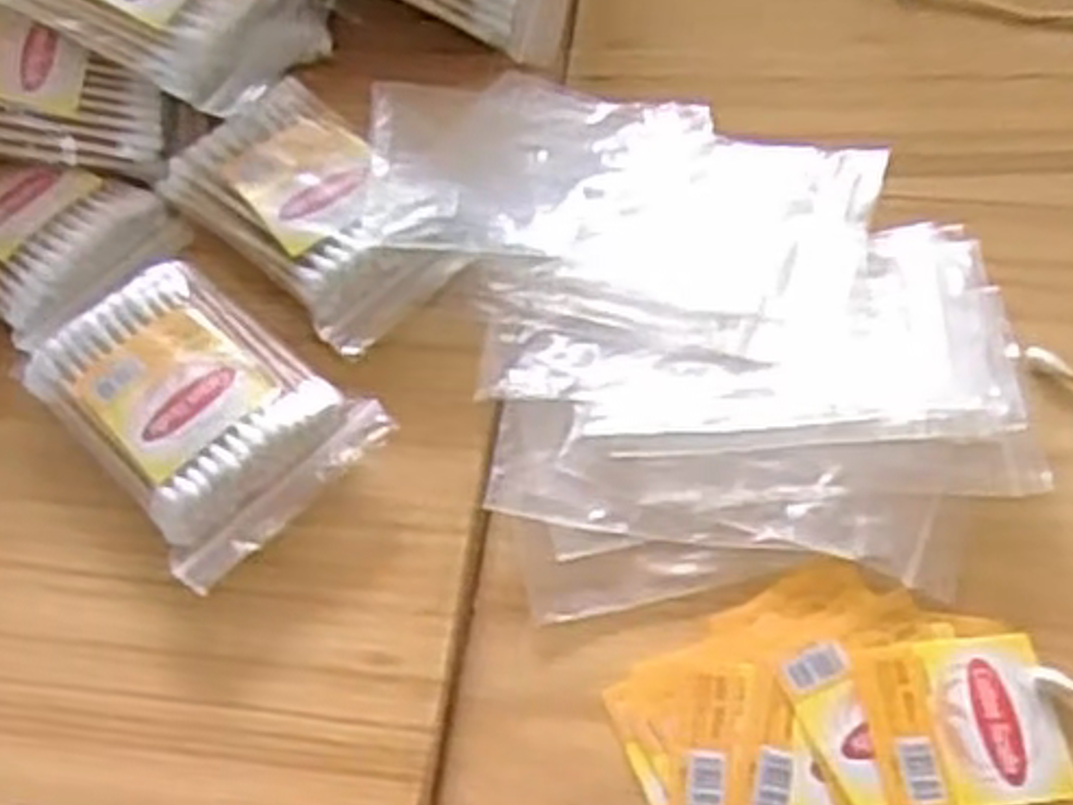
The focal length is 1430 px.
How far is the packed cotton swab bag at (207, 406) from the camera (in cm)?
37.8
